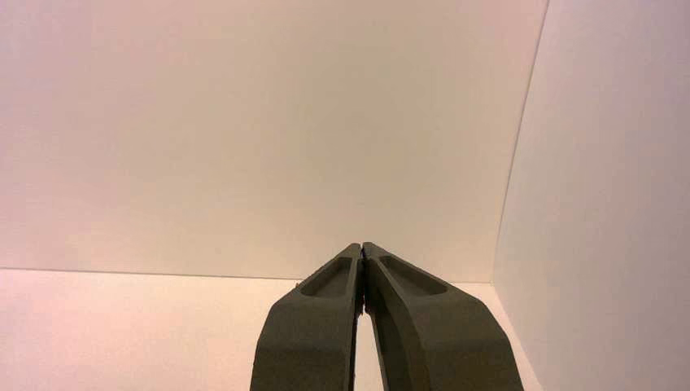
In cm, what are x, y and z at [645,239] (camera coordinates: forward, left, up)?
(29.3, -25.9, -3.6)

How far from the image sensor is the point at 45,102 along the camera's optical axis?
17.36 inches

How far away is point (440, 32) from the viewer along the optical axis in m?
0.404

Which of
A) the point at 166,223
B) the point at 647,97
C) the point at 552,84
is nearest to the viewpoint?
the point at 647,97

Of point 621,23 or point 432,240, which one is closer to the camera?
point 621,23

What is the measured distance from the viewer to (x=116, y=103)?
440 mm

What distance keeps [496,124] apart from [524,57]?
83 millimetres

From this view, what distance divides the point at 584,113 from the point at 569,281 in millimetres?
181

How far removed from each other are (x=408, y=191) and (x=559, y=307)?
22.6 cm

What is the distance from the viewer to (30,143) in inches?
18.28

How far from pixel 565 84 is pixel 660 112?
112 millimetres

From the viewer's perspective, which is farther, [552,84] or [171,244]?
[171,244]

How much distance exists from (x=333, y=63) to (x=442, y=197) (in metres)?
0.233

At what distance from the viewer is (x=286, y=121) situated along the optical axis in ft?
1.467

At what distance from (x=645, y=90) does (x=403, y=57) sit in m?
0.235

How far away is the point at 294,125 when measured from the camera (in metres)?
0.448

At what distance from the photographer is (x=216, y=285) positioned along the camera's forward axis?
541mm

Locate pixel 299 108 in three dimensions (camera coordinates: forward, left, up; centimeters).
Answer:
(44.0, 5.4, 11.2)

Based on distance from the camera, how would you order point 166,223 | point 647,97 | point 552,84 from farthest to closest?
point 166,223, point 552,84, point 647,97

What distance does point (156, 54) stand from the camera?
1.363 feet

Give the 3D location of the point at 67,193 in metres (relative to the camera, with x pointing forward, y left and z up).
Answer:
(0.494, 0.397, 0.005)

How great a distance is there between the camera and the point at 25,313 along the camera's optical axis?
503 millimetres

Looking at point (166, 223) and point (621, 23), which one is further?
point (166, 223)
